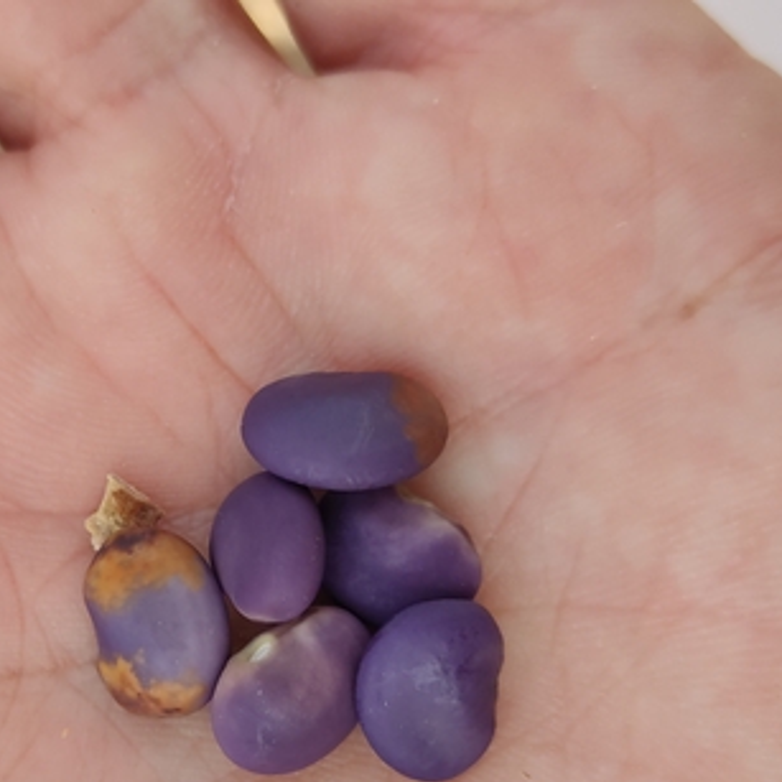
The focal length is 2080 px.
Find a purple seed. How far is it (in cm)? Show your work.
Location: (345, 429)
Edge pixels: (240, 429), (447, 429)
Apparent size = 447 - 240 = 207 px
Actual size ~ 1.3 cm
Distance = focal length * actual size / apparent size = 2080 * 1.3 / 207 = 13.1 cm
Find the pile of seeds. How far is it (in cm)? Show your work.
Location: (314, 592)
Edge pixels: (90, 571), (487, 612)
Apparent size = sqrt((487 - 90)**2 + (612 - 571)**2) = 399 px
Actual size ~ 2.5 cm
Distance = focal length * actual size / apparent size = 2080 * 2.5 / 399 = 13.0 cm
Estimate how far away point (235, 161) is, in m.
0.143
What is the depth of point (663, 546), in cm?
12.9
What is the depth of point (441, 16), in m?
0.142
